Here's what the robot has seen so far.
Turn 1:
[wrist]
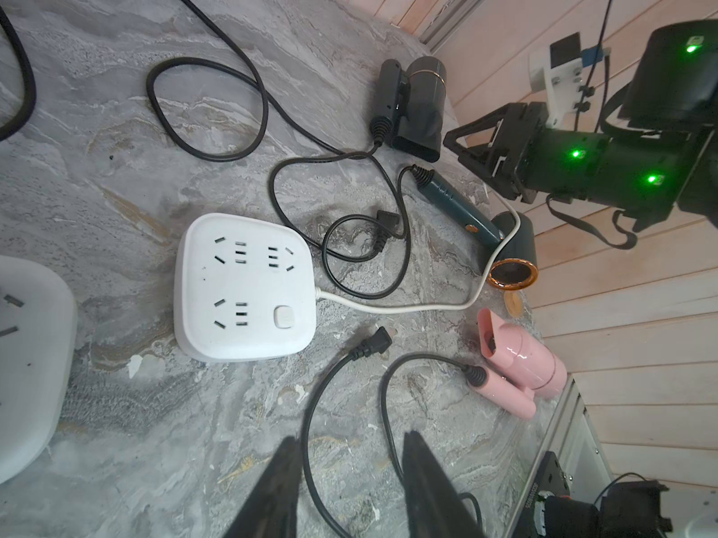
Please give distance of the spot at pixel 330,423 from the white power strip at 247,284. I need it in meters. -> 0.133
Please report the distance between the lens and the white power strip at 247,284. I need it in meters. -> 0.209
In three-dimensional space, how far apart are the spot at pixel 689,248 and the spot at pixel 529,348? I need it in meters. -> 0.335
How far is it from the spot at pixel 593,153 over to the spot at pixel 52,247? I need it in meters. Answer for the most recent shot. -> 0.408
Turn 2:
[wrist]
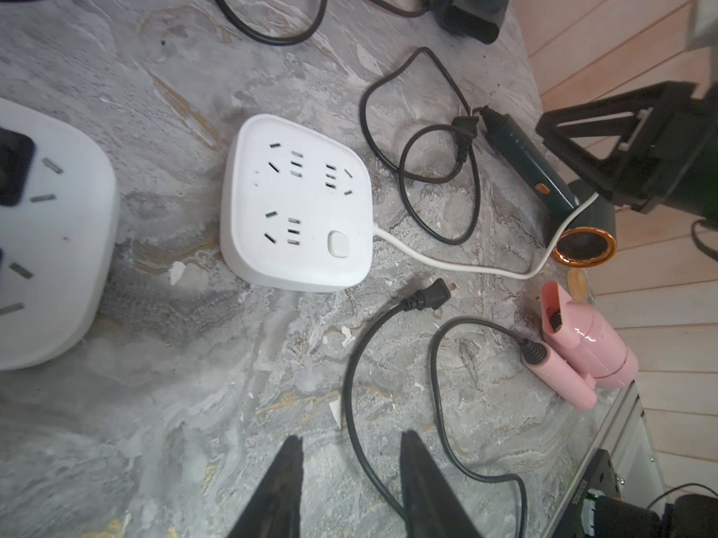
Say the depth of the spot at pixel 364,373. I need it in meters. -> 0.224
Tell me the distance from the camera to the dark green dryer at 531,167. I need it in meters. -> 0.397
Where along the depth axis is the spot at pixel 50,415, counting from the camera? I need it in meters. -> 0.126
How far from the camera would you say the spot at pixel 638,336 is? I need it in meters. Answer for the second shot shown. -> 0.553
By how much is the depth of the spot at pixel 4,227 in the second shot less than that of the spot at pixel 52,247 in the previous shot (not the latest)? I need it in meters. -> 0.064
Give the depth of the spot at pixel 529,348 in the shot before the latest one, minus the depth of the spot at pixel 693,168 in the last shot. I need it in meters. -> 0.192
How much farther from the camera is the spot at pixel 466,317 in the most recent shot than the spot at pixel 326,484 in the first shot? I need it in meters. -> 0.066
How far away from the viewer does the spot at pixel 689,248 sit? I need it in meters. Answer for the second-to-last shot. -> 0.488
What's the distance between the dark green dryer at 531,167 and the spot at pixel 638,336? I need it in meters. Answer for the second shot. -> 0.399
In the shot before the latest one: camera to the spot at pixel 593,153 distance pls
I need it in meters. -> 0.273
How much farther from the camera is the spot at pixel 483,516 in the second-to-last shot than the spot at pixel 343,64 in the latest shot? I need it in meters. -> 0.071
